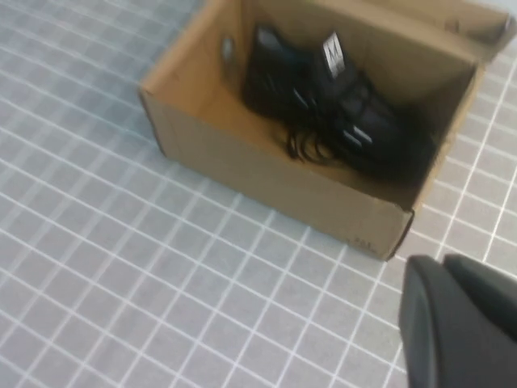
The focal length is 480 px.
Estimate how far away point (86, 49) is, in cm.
75.2
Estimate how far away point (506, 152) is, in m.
0.63
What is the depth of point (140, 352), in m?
0.53
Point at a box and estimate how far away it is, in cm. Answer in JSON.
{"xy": [424, 52], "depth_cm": 55.8}
